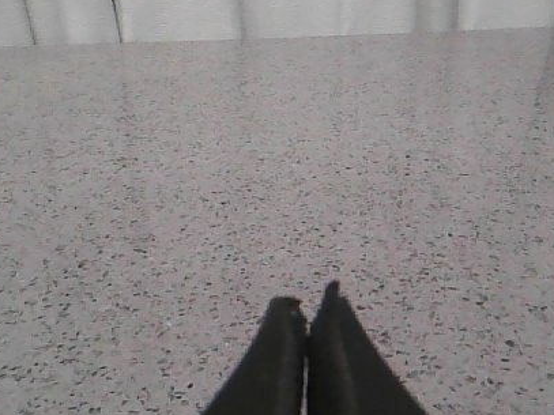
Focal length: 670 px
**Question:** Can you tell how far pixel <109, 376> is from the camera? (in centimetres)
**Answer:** 23.0

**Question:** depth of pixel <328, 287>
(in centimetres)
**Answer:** 24.1

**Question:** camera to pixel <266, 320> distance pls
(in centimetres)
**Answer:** 10.5

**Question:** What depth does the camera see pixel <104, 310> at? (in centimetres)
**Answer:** 26.0

